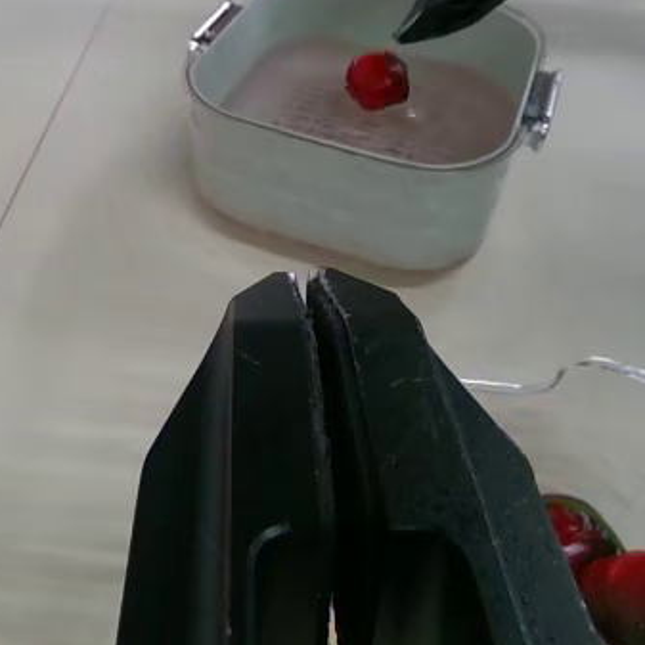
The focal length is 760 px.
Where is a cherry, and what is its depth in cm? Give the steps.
Location: (378, 81)
Opposite edges: (347, 81), (408, 81)
Span in the image = 408 − 347 = 61 px
Actual span ≈ 3.0 cm
Distance = focal length × actual span ÷ span in the image = 760 × 3.0 ÷ 61 = 37.4 cm
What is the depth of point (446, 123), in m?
0.379
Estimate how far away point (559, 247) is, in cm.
36.1
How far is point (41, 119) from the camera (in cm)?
42.9
